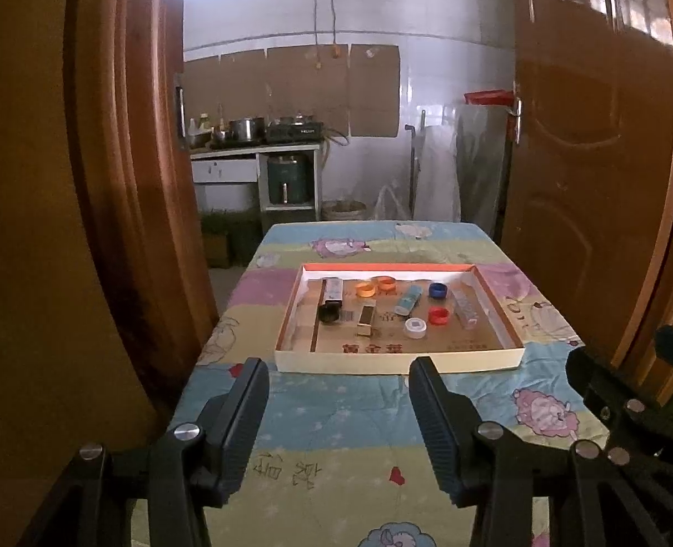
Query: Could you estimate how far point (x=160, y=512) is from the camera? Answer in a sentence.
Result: Point (x=160, y=512) lies at roughly 5.0 cm from the camera.
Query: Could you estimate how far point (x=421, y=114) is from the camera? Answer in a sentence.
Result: Point (x=421, y=114) lies at roughly 212.2 cm from the camera.
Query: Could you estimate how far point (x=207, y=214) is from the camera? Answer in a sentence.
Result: Point (x=207, y=214) lies at roughly 215.6 cm from the camera.
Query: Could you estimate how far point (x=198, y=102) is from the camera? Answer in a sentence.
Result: Point (x=198, y=102) lies at roughly 208.3 cm from the camera.
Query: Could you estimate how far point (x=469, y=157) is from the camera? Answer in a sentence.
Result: Point (x=469, y=157) lies at roughly 182.1 cm from the camera.
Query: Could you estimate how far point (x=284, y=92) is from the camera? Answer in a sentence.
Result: Point (x=284, y=92) lies at roughly 206.5 cm from the camera.
